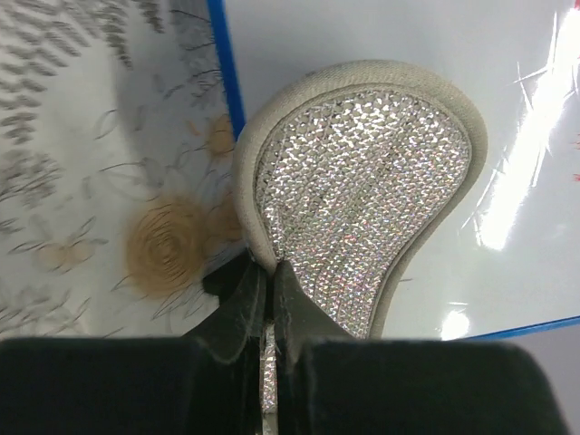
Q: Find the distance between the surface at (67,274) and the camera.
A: The camera is separated from the surface at (67,274) by 5.2 inches.
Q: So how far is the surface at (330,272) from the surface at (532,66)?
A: Measured in 3D, the distance from the surface at (330,272) to the surface at (532,66) is 4.7 inches.
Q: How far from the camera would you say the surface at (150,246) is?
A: The camera is separated from the surface at (150,246) by 6.2 inches.
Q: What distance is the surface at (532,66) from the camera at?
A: The surface at (532,66) is at a depth of 6.4 inches.
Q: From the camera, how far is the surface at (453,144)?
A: From where the picture was taken, the surface at (453,144) is about 5.2 inches away.
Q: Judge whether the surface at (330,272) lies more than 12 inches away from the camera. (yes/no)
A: no
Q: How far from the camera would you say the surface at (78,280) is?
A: From the viewpoint of this photo, the surface at (78,280) is 5.4 inches away.
